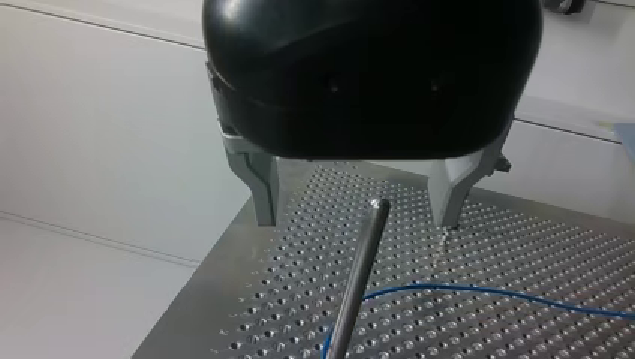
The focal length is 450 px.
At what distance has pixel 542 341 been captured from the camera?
0.41m

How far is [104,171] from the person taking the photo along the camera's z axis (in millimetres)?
1357

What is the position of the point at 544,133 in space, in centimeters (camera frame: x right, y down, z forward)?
(53.6, -14.5, 110.4)

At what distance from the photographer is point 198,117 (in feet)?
4.06

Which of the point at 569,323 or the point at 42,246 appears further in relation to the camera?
the point at 42,246

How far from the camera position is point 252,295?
0.39 m

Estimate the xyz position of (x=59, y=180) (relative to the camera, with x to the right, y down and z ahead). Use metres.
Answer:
(-0.805, -0.041, 1.396)

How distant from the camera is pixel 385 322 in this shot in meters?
0.40

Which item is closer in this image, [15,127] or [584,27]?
[584,27]

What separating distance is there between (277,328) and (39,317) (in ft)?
3.53

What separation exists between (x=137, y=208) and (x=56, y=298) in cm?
32.5

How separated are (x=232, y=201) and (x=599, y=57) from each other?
1.09 meters

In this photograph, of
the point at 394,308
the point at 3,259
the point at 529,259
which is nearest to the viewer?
the point at 394,308

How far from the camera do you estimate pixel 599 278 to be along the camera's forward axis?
0.53 m

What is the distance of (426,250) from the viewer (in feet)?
1.69

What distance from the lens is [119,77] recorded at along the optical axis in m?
1.23

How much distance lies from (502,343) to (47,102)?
1353mm

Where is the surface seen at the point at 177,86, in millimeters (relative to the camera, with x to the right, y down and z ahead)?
(-385, -286, 1209)

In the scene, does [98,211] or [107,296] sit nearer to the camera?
[107,296]

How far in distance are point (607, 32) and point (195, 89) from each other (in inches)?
43.54

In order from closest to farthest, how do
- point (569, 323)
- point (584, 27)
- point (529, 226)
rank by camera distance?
point (569, 323) < point (529, 226) < point (584, 27)

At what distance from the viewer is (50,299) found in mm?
1219

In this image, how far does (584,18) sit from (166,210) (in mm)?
1287
